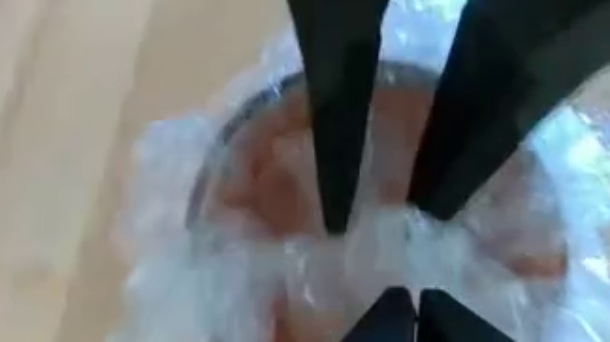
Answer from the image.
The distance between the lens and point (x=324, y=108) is 0.117m.
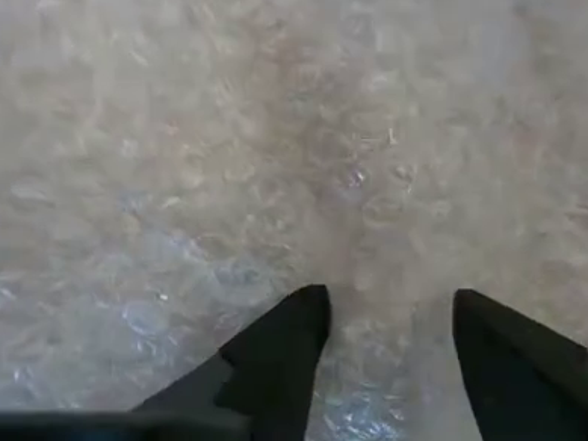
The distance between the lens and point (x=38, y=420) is 0.036m.
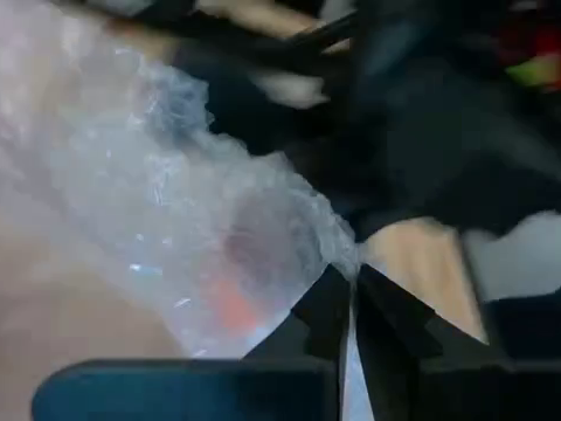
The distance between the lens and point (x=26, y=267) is 0.267m.
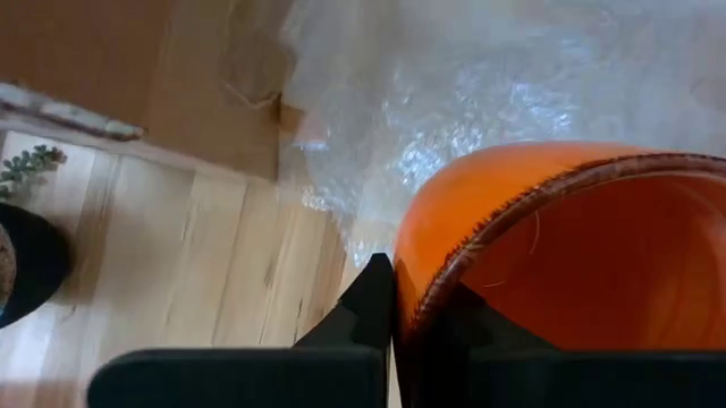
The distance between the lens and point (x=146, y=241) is 0.314m.
